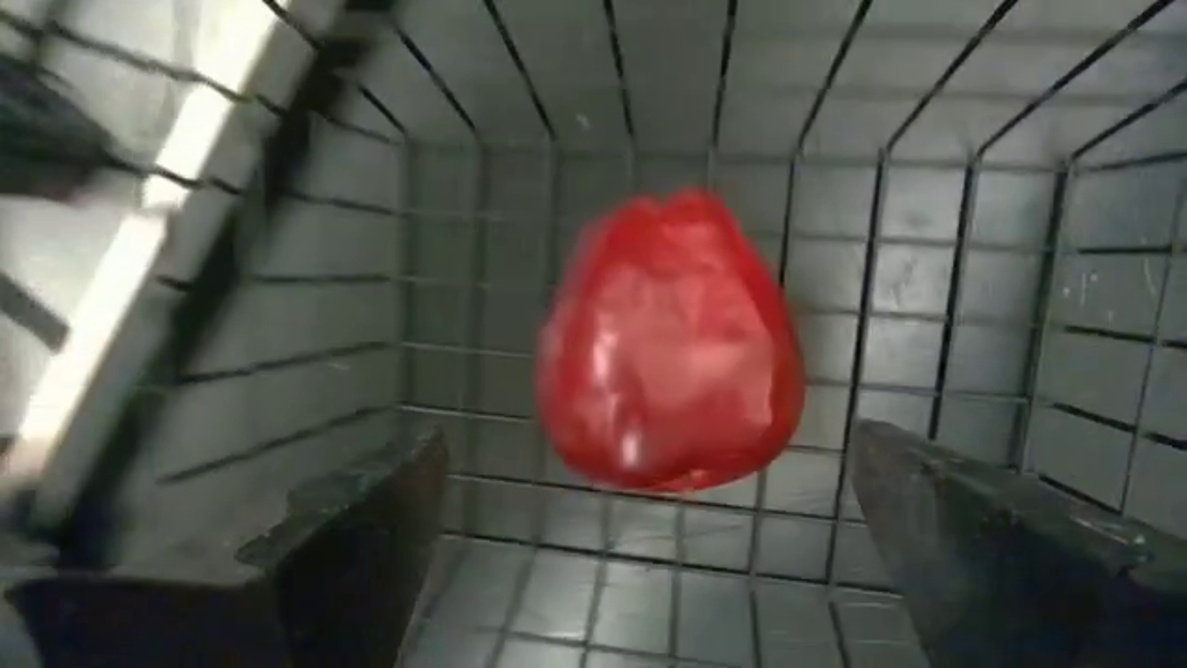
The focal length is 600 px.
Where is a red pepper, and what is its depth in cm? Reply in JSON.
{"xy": [670, 364], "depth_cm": 14.7}
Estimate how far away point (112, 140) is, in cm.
24.1
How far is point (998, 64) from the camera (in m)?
0.192
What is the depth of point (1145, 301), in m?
0.194
